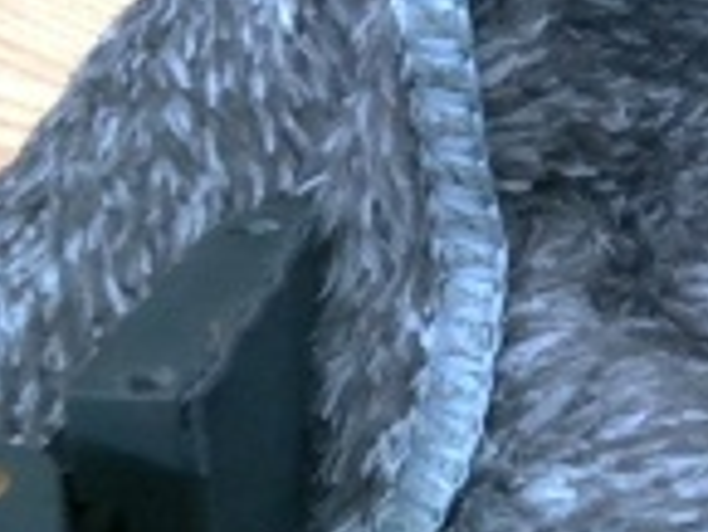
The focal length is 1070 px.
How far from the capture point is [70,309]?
9.7 centimetres

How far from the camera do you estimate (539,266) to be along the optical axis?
3.81 inches

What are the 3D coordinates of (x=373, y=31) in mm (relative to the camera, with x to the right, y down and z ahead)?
(2, -20, 90)

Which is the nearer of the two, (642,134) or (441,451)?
(441,451)

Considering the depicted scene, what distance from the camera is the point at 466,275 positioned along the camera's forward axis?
0.274ft

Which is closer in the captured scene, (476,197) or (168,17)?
(476,197)

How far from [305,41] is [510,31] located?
0.022 meters

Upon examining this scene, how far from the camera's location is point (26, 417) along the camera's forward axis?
9.3 cm

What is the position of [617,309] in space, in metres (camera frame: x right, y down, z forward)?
(0.024, 0.004, 0.094)

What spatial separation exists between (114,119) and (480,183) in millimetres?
38

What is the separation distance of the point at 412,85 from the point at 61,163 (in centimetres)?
3.8

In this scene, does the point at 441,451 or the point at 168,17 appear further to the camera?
the point at 168,17

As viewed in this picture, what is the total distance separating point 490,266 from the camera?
0.276ft

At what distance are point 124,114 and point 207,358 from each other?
42 mm

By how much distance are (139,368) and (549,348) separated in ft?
0.118

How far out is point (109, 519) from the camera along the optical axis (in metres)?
0.068

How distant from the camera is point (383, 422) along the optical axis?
0.269 ft

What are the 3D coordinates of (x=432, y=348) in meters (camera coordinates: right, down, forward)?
(0.006, 0.006, 0.082)

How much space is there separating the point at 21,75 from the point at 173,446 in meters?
0.131

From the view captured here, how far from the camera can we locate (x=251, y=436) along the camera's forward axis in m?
0.074

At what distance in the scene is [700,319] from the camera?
0.092 m
